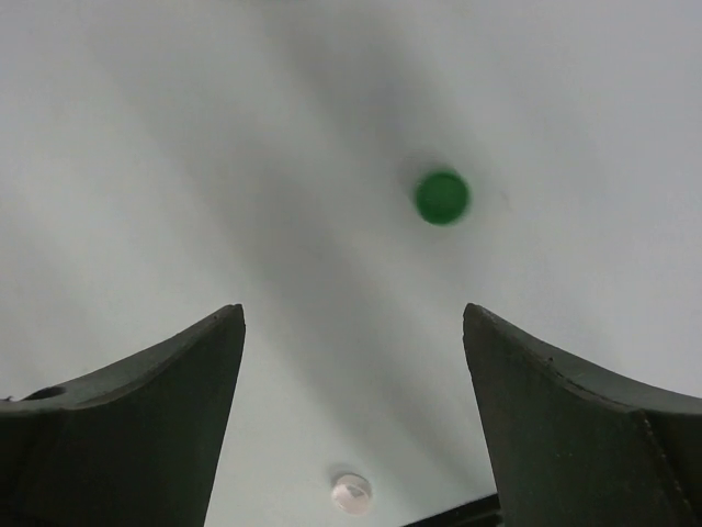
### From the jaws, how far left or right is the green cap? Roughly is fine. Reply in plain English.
Taken left-right from the claw, the green cap is located 51 millimeters right.

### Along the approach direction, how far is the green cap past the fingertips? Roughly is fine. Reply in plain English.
Counting only the direction the gripper points, the green cap is ahead of the jaw tips by 106 millimeters.

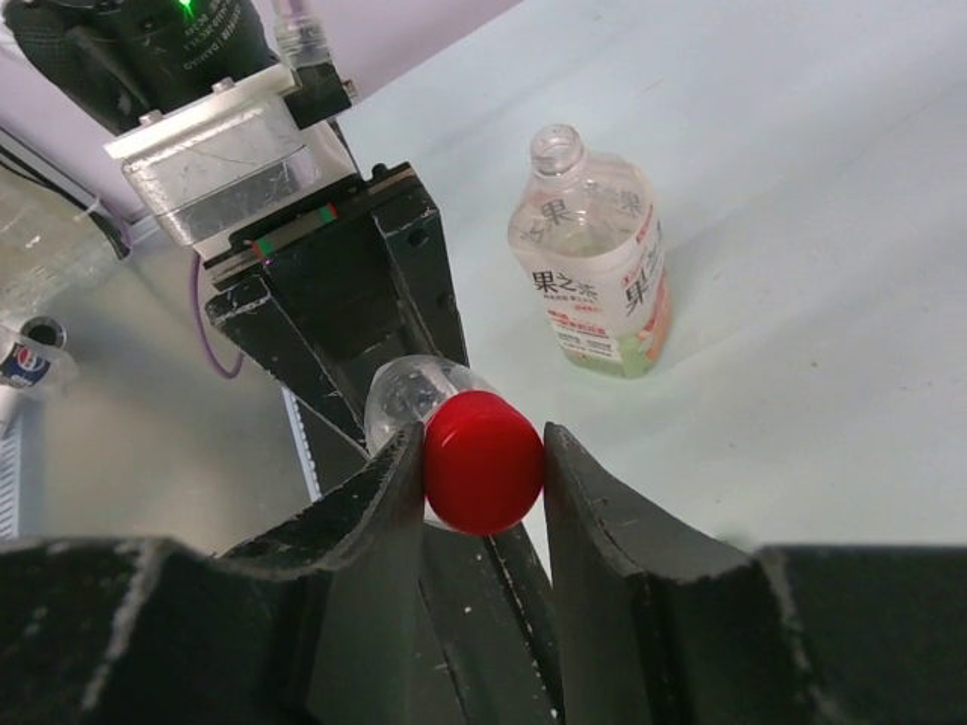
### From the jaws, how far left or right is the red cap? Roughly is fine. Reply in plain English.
Taken left-right from the claw, the red cap is located 1 millimeter left.

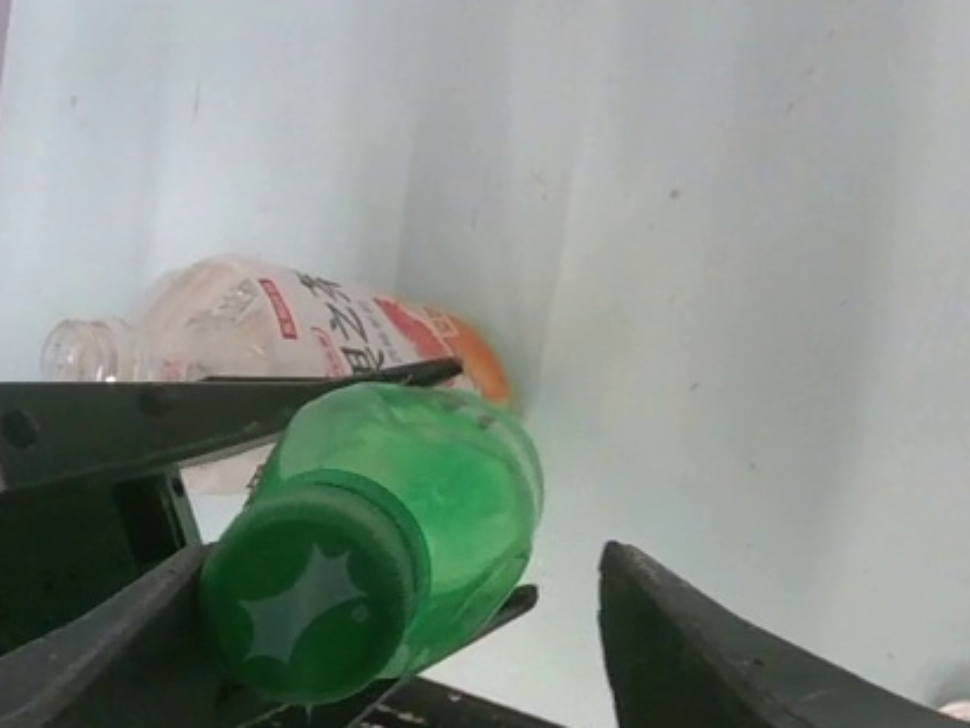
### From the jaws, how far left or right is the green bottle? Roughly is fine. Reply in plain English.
Taken left-right from the claw, the green bottle is located 4 millimeters left.

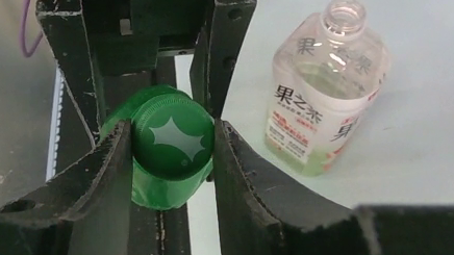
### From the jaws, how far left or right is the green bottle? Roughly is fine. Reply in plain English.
Taken left-right from the claw, the green bottle is located 1 millimeter left.

